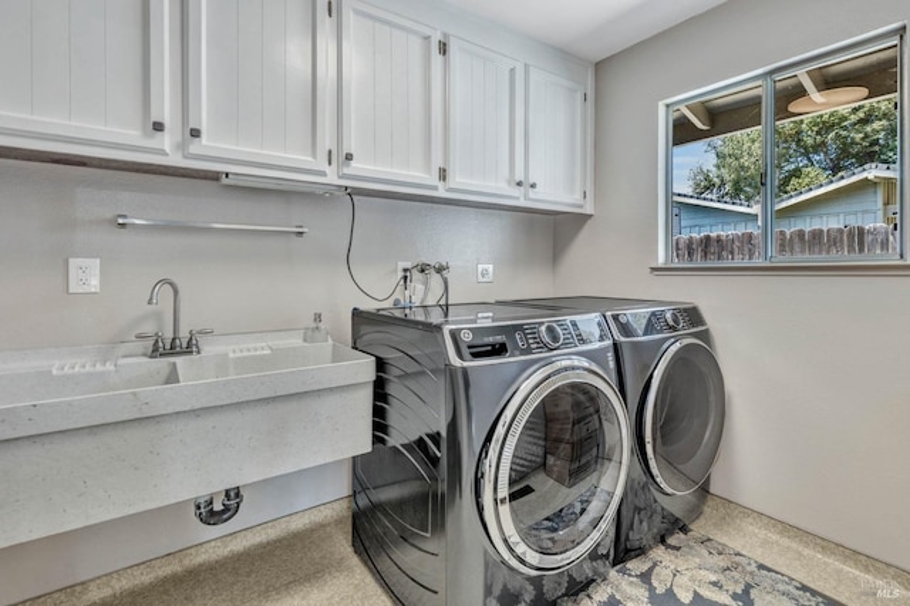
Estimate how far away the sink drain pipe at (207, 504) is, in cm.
159.0
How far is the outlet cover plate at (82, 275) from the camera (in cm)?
156.1
